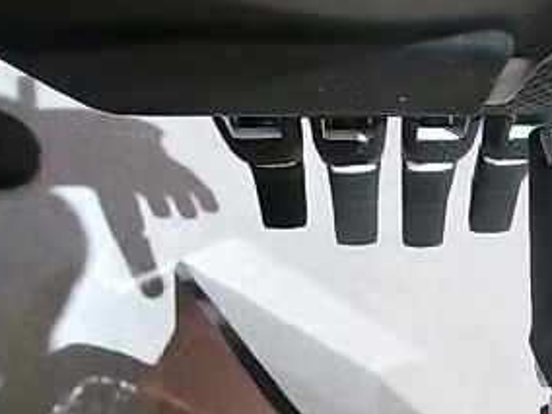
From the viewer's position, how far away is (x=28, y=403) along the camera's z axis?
580 millimetres

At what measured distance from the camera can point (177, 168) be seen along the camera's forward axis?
63.7cm

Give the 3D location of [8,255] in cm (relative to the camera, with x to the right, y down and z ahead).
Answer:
(-21.7, 4.4, 57.9)

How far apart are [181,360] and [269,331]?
0.309ft

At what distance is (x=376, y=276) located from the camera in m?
0.729

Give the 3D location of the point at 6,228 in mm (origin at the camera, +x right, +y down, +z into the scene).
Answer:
(-218, 21, 580)

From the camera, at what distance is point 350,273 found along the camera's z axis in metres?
0.715

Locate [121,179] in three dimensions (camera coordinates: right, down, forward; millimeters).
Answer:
(-135, -21, 617)

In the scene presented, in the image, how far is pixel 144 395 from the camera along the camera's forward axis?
0.619 metres

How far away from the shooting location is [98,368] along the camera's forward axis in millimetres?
604

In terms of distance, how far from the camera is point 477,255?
2.604 feet

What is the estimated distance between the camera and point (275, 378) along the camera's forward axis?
0.362 m

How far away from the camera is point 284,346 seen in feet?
2.218
